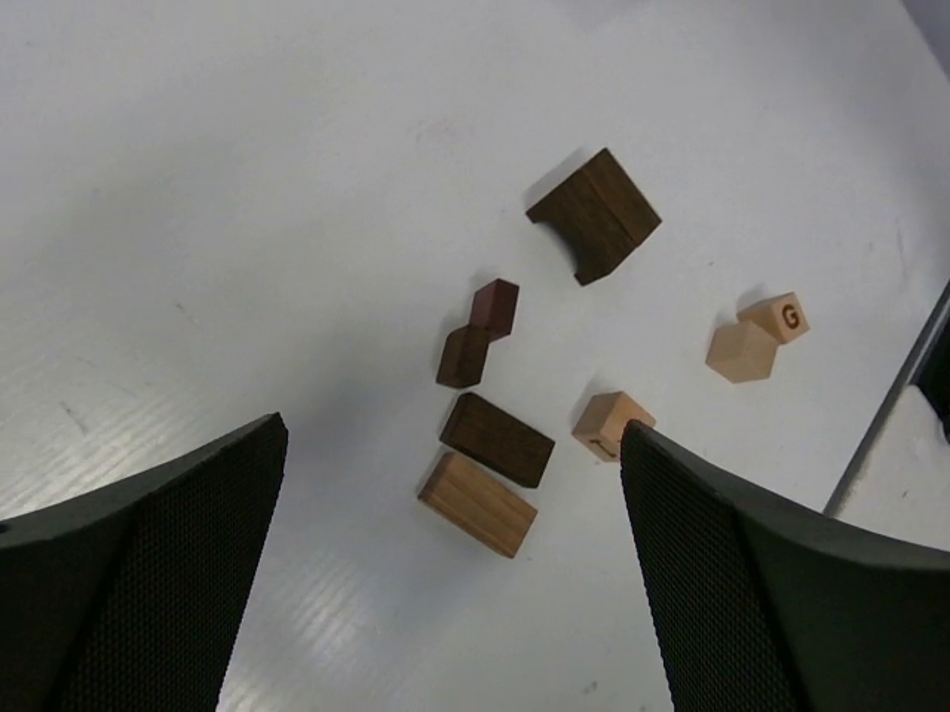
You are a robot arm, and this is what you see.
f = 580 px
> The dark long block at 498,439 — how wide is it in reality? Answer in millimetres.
31 mm
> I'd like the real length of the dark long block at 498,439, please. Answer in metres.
0.061 m
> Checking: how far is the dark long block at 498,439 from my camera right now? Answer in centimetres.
31.2 cm
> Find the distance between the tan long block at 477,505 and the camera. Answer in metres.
0.302 m
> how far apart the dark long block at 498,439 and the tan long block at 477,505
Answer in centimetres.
3.6 cm
